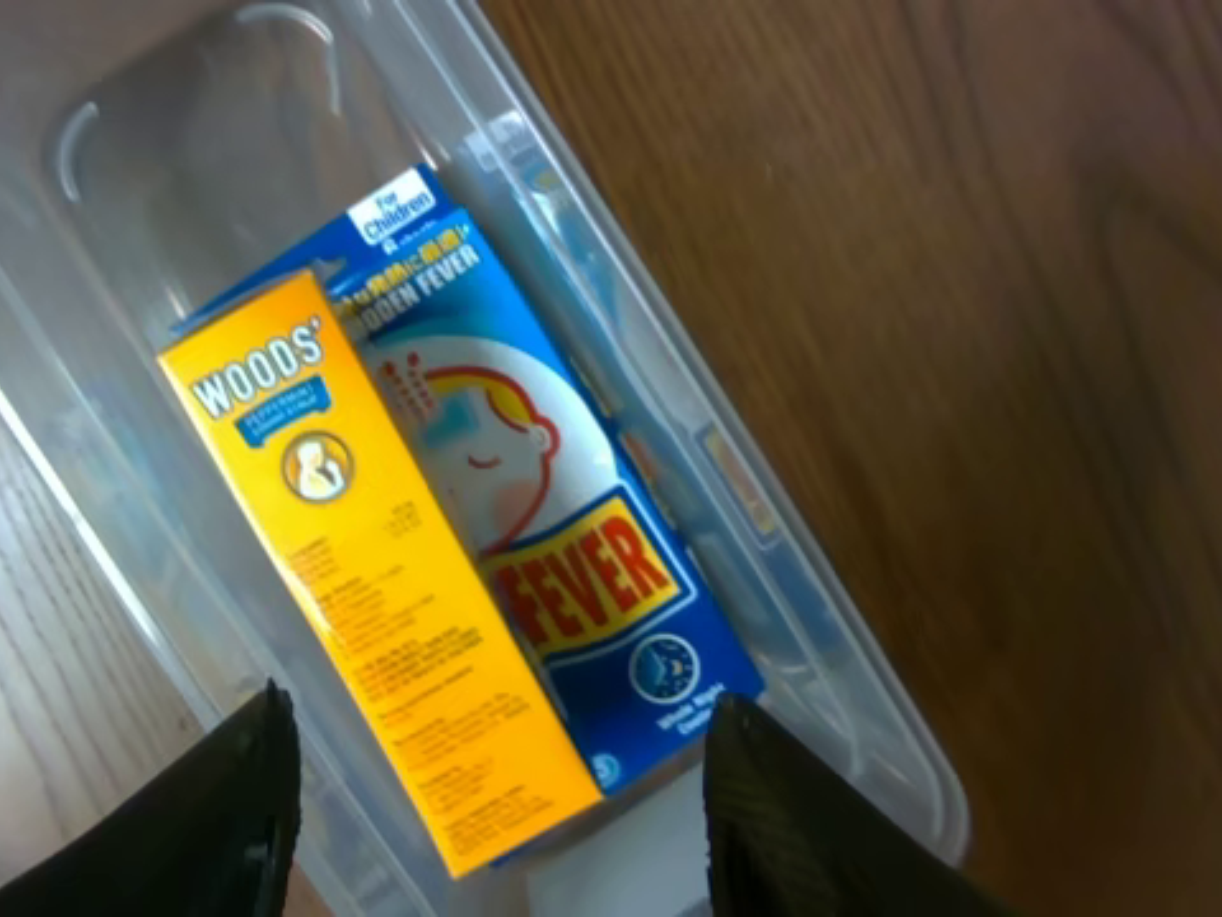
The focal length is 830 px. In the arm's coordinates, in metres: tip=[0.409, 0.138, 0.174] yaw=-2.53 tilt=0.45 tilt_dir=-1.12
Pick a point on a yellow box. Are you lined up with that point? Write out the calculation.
Yellow box: pixel (268, 378)
Going straight down, the gripper lands at: (471, 612)
Gap right in the image ≈ -0.046 m
Gap up in the image ≈ 0.054 m
Image right, in the arm's axes = (cos(yaw), sin(yaw)) = (cos(-2.53), sin(-2.53)) = (-0.819, -0.574)
Image up, in the arm's axes = (-sin(yaw), cos(yaw)) = (0.574, -0.819)
Move = gap right × image right + gap up × image up = -0.046 × (-0.819, -0.574) + 0.054 × (0.574, -0.819) = (0.069, -0.018) m
Goal = tip + move = (0.409, 0.138) + (0.069, -0.018) = (0.478, 0.120) m
Length of the move = √(0.069² + (-0.018)²) = 0.071 m
Lined up (within 0.02 m)? 0.071 ≥ 0.02, so no
